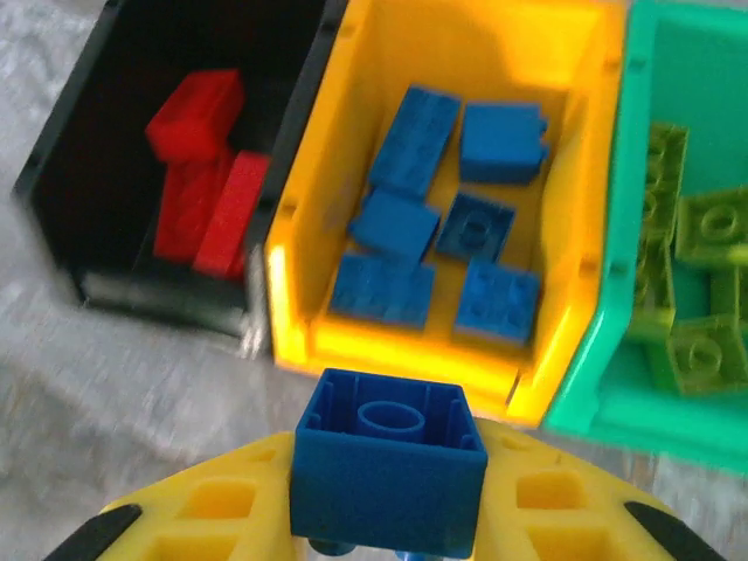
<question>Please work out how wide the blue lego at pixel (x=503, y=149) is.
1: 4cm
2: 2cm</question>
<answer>1</answer>
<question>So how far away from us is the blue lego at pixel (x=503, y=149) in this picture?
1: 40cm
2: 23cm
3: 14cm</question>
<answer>2</answer>
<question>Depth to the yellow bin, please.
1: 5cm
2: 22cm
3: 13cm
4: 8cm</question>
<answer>2</answer>
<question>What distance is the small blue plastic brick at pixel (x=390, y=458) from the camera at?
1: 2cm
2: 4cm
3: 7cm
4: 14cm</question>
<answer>3</answer>
